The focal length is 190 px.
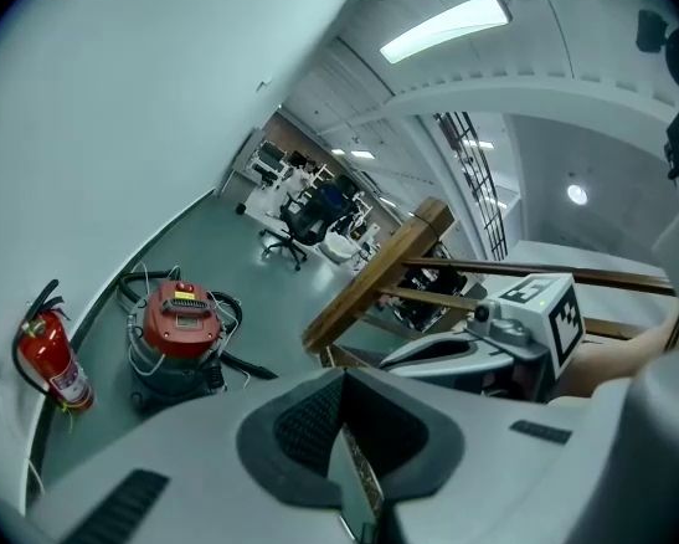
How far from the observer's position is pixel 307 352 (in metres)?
1.269

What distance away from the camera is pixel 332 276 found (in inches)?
110.96

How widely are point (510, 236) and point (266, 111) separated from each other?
6.912 meters

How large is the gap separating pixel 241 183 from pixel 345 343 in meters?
2.404

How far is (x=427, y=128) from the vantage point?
2241 mm

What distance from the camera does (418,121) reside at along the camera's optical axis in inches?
86.57

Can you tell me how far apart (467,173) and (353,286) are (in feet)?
12.499

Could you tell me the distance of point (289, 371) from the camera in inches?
40.75

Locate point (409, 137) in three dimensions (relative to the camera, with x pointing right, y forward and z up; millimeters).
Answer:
(1039, 2393, 2040)

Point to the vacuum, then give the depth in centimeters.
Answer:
(181, 327), 39.7 centimeters

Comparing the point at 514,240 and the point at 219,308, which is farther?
the point at 514,240

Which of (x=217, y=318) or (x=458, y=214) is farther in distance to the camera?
(x=458, y=214)

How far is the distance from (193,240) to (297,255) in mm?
1241

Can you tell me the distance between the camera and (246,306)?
3.974 feet

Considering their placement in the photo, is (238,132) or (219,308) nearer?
(219,308)

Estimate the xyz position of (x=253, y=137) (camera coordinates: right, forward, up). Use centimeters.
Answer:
(-107.2, 195.7, 169.9)

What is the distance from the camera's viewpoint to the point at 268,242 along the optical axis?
221.9cm

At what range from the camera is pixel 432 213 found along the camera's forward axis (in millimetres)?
939
